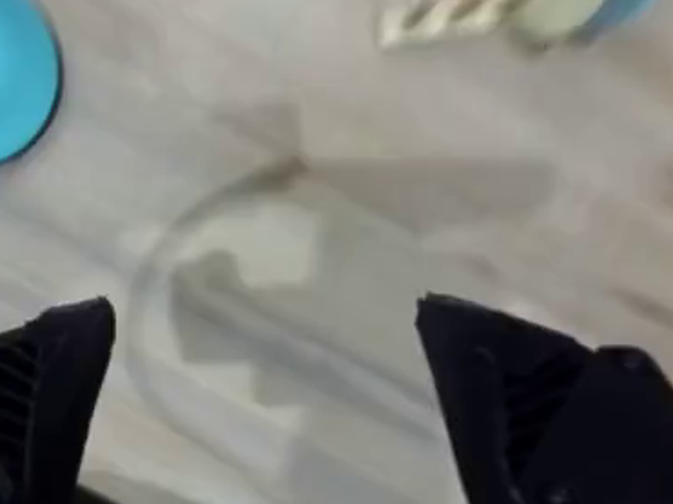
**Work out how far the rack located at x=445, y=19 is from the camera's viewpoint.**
37.6 centimetres

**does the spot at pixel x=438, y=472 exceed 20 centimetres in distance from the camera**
yep

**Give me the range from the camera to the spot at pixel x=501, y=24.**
39.2 centimetres

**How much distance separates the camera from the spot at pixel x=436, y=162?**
40.1 centimetres

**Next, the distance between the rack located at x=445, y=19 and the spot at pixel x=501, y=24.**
3.7 centimetres

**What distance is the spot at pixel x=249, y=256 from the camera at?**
39.3 centimetres

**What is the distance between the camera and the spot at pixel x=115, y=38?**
36.9 centimetres

